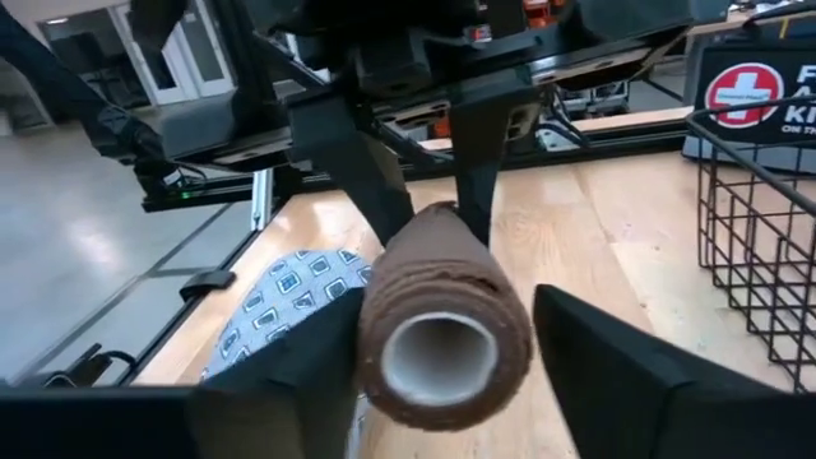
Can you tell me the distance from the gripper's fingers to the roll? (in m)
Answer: Approximately 0.025 m.
